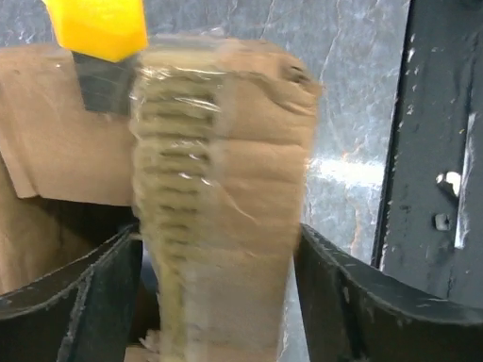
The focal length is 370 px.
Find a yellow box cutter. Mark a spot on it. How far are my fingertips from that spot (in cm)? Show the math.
Where the fingertips would meet: pixel (217, 234), depth: about 14.9 cm
Yellow box cutter: pixel (97, 19), depth: about 8.6 cm
Forward = object depth - fingertip depth = 8.6 - 14.9 = -6.3 cm
Right of the fingertips: about -2.8 cm
Down from the fingertips: about -5.8 cm
Straight-line distance = sqrt(forward^2 + right^2 + down^2) = sqrt((-6.3)^2 + (-2.8)^2 + (-5.8)^2) = 9.0 cm
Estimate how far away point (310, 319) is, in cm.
12.2
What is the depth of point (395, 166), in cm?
34.8
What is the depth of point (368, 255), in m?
0.340
